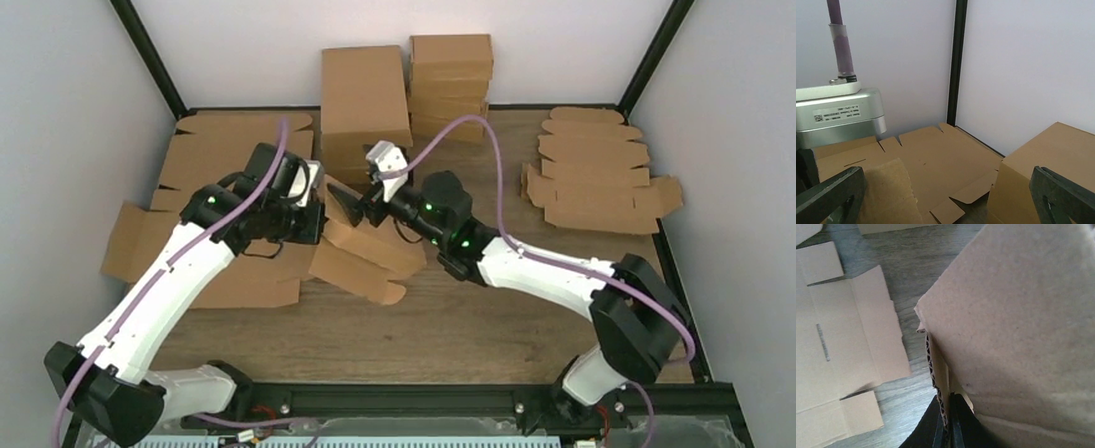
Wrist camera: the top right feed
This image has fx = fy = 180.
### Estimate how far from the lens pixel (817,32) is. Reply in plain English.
Pixel (817,32) sits about 449 mm away.

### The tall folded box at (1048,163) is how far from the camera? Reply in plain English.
Estimated at 302 mm.

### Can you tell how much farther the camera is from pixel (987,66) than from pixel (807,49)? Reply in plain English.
181 mm, approximately.

